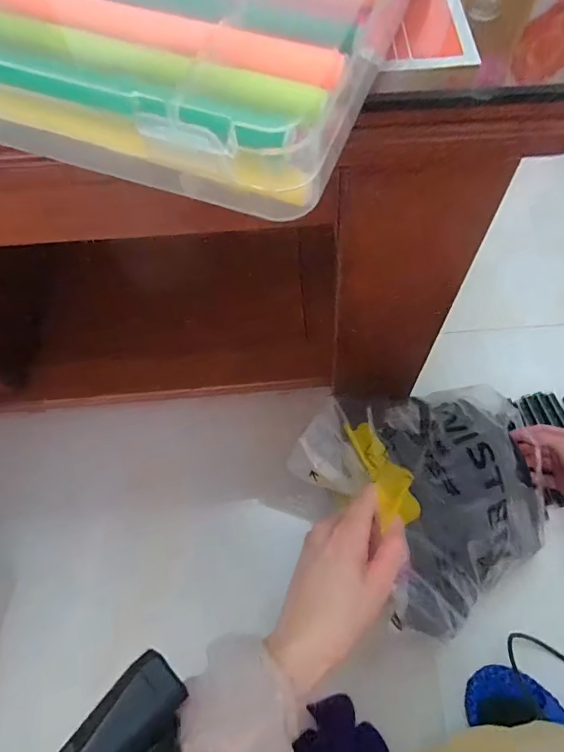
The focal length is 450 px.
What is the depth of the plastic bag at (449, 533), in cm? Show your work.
Edges: (290, 472), (529, 472)
Actual size ~ 23.8 cm
Apparent size = 529 - 290 = 239 px
Depth = focal length * actual size / apparent size = 450 * 23.8 / 239 = 44.8 cm
